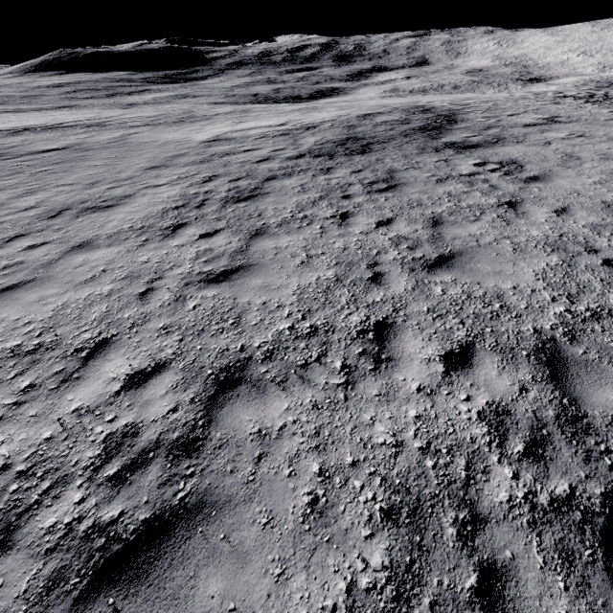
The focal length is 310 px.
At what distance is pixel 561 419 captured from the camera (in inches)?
130

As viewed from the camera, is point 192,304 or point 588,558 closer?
point 588,558

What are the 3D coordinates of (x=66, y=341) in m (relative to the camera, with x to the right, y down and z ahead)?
(-3.62, 0.53, 4.62)

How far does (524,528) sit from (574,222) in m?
6.80

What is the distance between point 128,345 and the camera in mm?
4480

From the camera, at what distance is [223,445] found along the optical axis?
3254 mm

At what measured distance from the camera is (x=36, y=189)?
35.0 ft

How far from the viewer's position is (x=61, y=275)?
20.1ft

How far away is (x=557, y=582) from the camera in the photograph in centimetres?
233

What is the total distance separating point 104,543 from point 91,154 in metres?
17.0

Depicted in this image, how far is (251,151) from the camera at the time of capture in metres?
13.4

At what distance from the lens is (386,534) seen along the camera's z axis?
2.59 m

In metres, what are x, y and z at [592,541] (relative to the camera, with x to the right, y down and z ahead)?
(2.33, 1.92, 2.50)

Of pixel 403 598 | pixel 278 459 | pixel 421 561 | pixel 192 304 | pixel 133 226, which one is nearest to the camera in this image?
pixel 403 598

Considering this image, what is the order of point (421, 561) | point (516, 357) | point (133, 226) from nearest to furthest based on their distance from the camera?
point (421, 561) < point (516, 357) < point (133, 226)

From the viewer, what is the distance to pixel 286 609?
2287mm

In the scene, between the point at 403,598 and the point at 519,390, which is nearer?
the point at 403,598

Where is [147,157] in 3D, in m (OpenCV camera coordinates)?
(-6.94, -6.52, 13.41)

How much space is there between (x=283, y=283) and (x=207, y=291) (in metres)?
1.36

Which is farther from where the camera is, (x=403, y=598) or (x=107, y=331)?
(x=107, y=331)

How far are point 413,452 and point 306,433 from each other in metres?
1.11

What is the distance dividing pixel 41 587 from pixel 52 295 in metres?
4.71

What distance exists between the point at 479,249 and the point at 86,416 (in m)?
6.87
